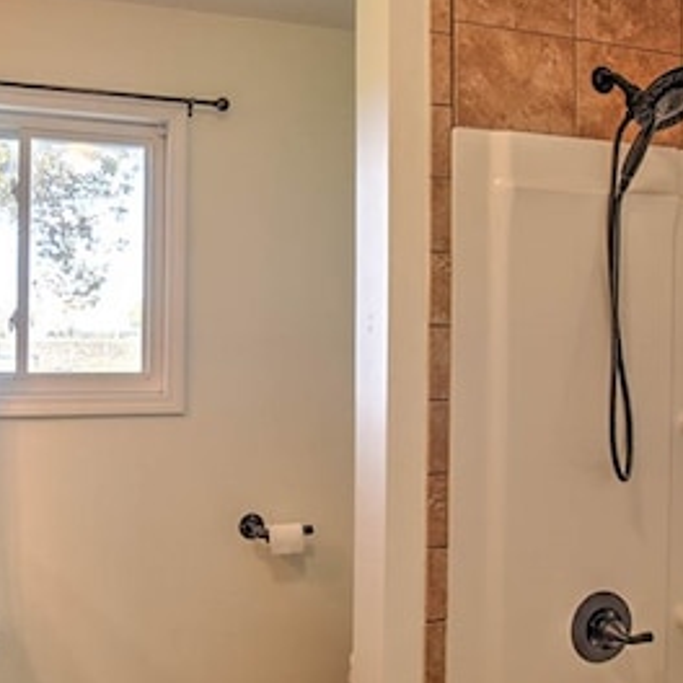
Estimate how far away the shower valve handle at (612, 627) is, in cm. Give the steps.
Opposite edges: (583, 661), (650, 630)
Physical size ≈ 15.8 cm
Size in the image = √((650 - 583)² + (661 - 630)²) = 74 px
Focal length ≈ 750 px
Depth = focal length · physical size / size in the image = 750 · 15.8 / 74 = 160.1 cm
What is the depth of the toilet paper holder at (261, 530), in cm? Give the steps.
Opposite edges: (237, 524), (314, 532)
Physical size ≈ 24.7 cm
Size in the image = √((314 - 237)² + (532 - 524)²) = 77 px
Depth = focal length · physical size / size in the image = 750 · 24.7 / 77 = 240.6 cm
